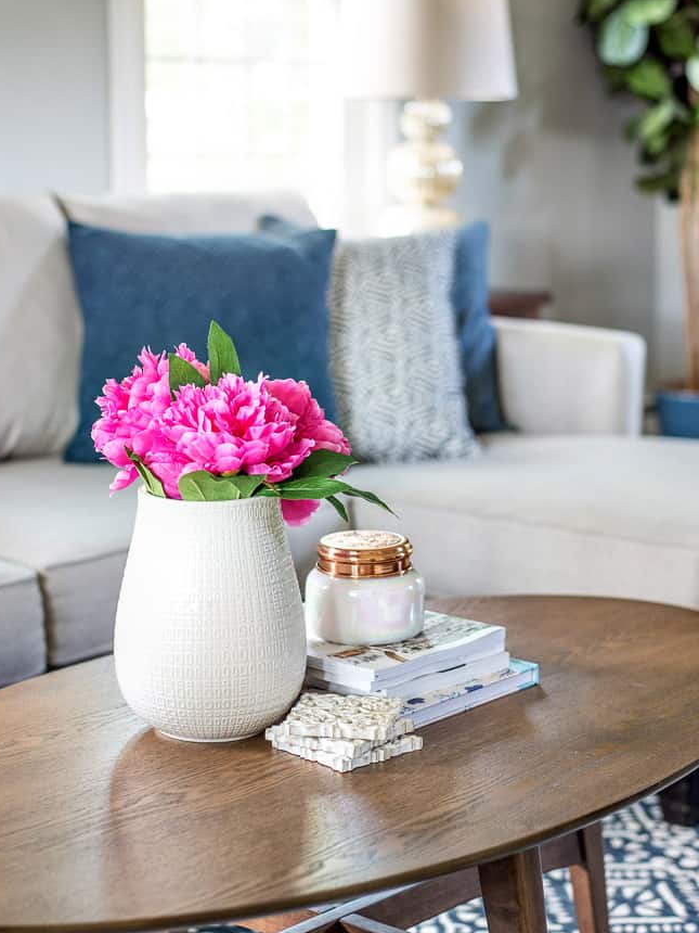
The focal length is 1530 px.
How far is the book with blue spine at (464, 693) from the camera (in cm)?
152.5
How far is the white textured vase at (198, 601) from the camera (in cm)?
137.1
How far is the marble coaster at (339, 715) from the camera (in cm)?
139.8
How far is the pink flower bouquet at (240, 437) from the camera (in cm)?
137.2
